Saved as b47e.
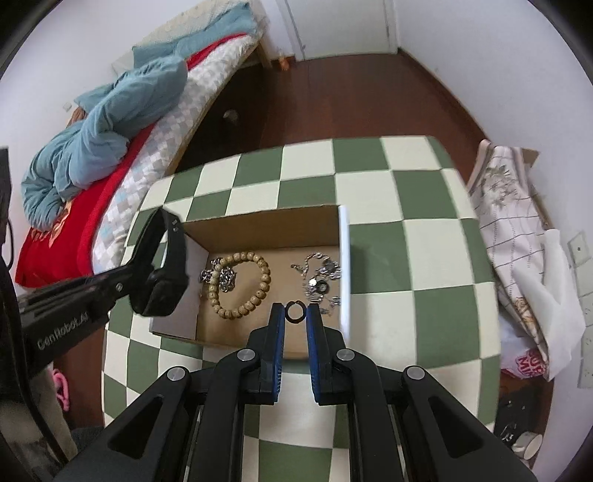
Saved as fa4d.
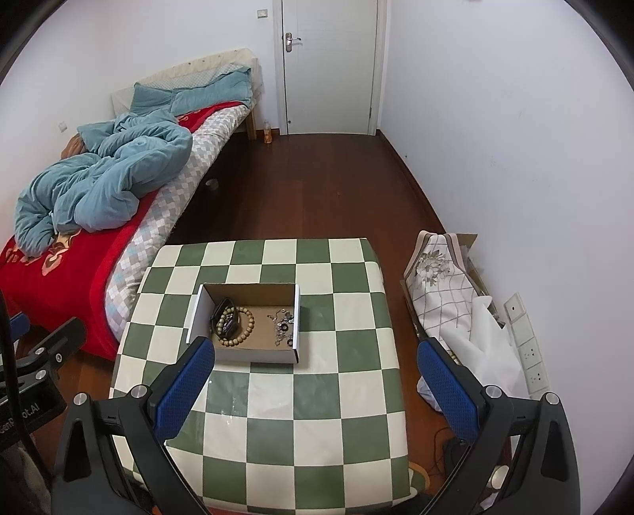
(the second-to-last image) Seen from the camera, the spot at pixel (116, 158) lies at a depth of 16.1 inches.
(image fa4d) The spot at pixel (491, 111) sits 23.9 inches from the camera.
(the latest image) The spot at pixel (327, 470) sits 11.1 inches from the camera.
